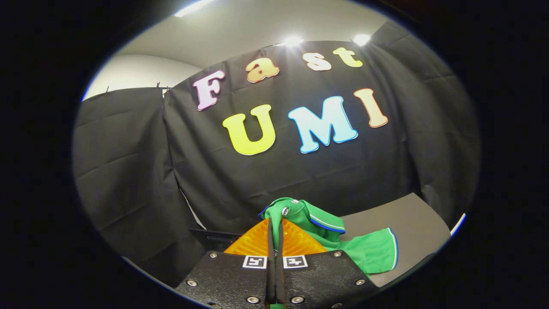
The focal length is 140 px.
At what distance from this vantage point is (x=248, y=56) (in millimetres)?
772

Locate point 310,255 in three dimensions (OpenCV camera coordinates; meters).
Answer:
(0.021, 0.071, 0.068)

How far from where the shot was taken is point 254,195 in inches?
32.97

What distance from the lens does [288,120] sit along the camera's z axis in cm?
80.1

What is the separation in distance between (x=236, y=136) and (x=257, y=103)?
27.2cm

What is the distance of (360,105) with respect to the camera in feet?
2.280

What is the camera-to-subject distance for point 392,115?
0.650 meters

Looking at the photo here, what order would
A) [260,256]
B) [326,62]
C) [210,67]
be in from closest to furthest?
[260,256] → [326,62] → [210,67]

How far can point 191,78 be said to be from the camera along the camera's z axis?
79.8 cm

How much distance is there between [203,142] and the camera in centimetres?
81.9

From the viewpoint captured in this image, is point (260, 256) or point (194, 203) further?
point (194, 203)

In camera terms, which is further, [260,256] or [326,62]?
[326,62]

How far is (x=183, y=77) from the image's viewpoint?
132.0 centimetres

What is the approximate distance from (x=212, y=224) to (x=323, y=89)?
1269 millimetres

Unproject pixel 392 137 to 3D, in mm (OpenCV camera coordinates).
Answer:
(733, -164, 672)

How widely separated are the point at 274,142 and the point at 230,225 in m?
0.713

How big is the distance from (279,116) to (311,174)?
1.412 ft
